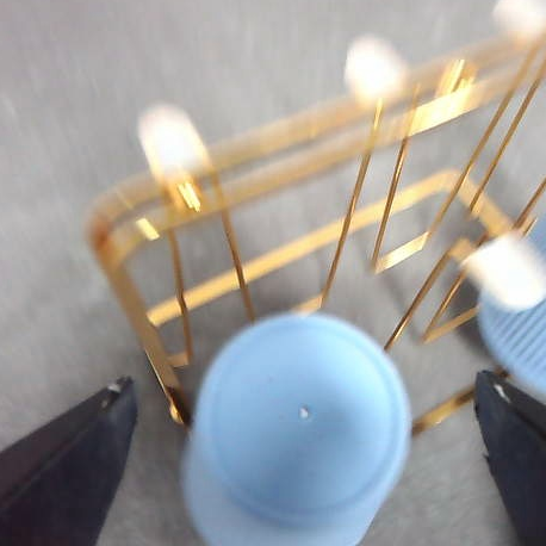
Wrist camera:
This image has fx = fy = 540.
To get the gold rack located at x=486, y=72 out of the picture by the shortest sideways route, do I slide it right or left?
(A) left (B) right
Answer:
B
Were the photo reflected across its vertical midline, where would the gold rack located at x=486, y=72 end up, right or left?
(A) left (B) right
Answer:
A
